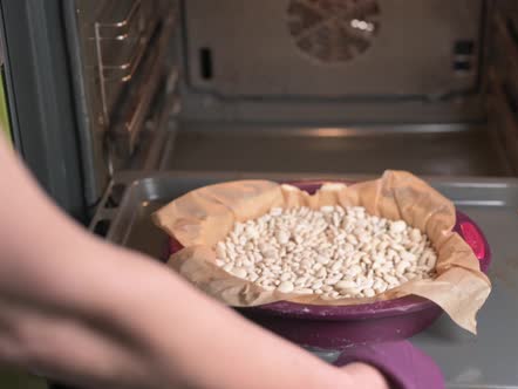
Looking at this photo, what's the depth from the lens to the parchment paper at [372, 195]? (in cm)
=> Depth: 132.4 cm.
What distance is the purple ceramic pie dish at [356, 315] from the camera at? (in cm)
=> About 111.9 cm from the camera.
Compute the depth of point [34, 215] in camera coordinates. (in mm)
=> Depth: 734 mm.
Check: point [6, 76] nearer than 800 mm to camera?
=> No.
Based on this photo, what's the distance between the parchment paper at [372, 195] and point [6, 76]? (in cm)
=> Looks like 35.7 cm.
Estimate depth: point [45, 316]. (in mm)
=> Point [45, 316] sits about 750 mm away.
